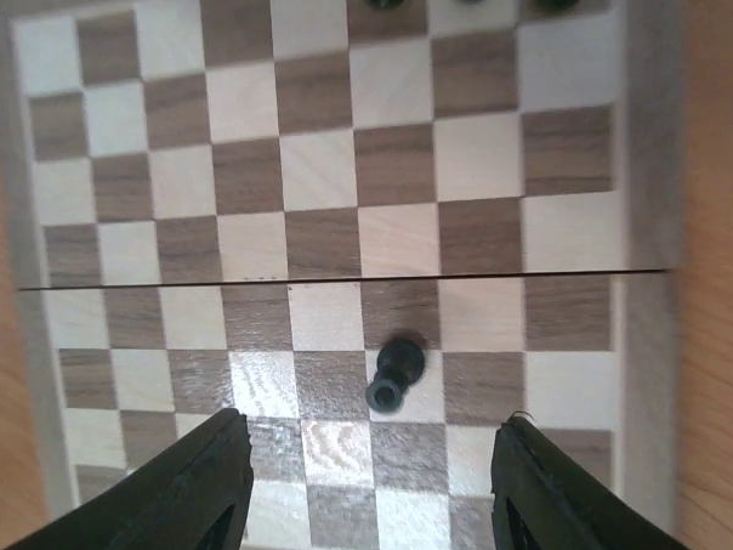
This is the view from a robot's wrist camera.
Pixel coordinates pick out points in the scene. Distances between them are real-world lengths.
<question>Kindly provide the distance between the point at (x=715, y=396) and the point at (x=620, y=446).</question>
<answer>1.9 in or so.</answer>
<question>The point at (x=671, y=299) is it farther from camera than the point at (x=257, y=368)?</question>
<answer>No</answer>
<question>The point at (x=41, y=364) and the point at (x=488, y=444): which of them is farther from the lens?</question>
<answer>Farther: the point at (x=41, y=364)</answer>
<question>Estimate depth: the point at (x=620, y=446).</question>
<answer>It's 6.8 in away.</answer>
